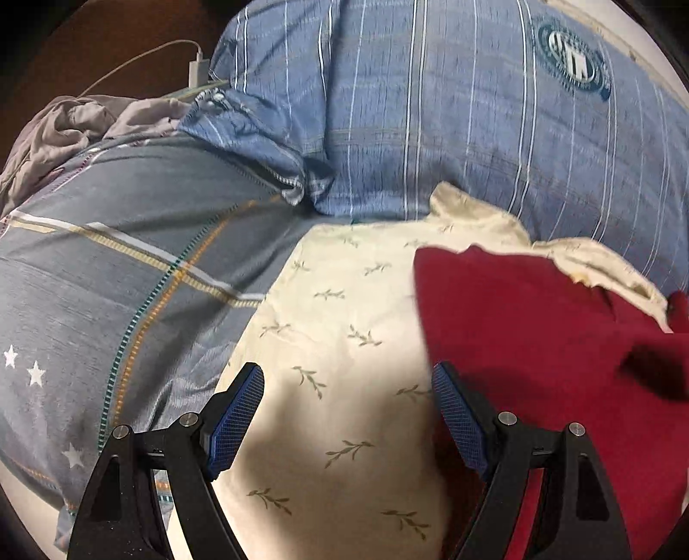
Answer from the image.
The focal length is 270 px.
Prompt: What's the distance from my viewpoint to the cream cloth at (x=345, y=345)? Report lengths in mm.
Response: 182

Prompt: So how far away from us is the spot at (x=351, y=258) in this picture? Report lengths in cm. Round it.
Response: 26

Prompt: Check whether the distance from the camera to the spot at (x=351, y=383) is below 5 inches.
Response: no

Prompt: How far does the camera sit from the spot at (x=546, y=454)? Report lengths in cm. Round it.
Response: 5

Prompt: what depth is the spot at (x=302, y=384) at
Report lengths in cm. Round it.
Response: 16

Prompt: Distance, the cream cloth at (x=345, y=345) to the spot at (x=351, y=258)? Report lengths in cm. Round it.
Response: 10

